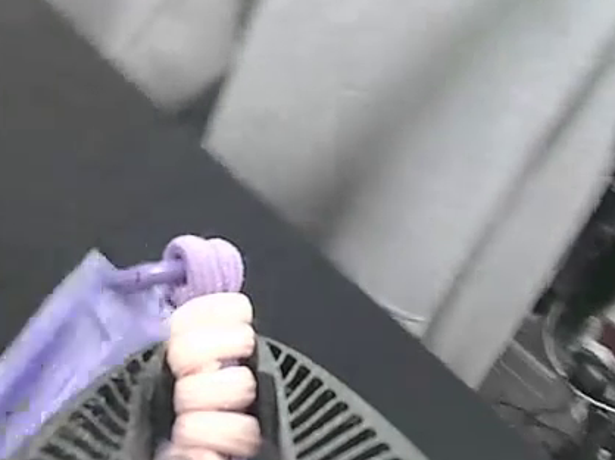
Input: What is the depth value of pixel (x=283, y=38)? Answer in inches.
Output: 20.5 in
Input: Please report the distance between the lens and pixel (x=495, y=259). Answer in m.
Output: 0.548 m
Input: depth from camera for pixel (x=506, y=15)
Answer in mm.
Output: 464 mm
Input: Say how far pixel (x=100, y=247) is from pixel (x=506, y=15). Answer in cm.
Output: 31.1 cm
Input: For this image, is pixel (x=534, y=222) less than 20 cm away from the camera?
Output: nope
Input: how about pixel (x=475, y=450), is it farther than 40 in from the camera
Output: nope
